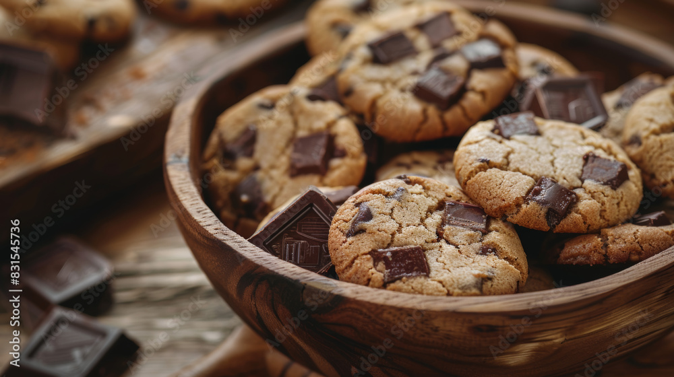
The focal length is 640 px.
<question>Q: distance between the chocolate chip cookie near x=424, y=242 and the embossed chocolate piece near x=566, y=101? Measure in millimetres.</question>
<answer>102 mm</answer>
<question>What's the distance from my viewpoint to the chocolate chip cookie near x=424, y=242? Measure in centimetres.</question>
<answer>21.2 cm</answer>
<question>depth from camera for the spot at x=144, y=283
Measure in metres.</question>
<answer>0.315 m</answer>
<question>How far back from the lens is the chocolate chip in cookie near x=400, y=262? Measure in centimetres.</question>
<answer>20.3 cm</answer>
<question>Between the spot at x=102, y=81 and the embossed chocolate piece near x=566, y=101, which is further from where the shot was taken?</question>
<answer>The spot at x=102, y=81</answer>
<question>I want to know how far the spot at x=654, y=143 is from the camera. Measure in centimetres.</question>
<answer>24.1 cm</answer>
